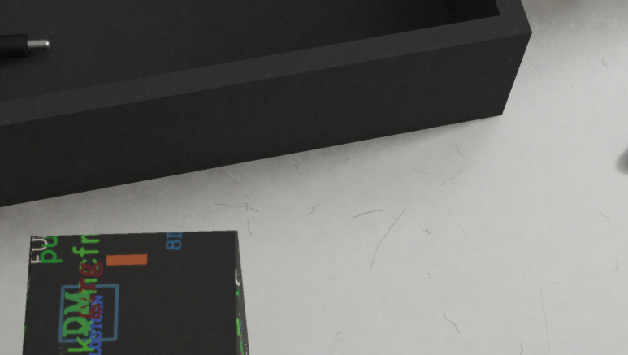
Guess how far pixel (23, 21) is from the lens. Report lengths in meters. -> I'd estimate 0.569 meters.
Can you tell how far pixel (455, 63) is from the camera? Report lengths in meters. -> I'd say 0.499 meters.
depth from camera for pixel (497, 158)
Report lengths in meters. -> Estimated at 0.546 meters.
How much distance separates the camera from pixel (93, 271)? Report lengths in meters. -> Pixel (93, 271) sits about 0.355 meters away.
Need the closer of pixel (80, 241) and pixel (305, 184) to the camera. -> I'd say pixel (80, 241).
How far does pixel (88, 5) lie from the point of view of this shot? Report lengths in meters. -> Its depth is about 0.574 meters.
Tell me how far it is between pixel (80, 241) and pixel (93, 271). Report lengths in meters. -> Close to 0.011 meters.
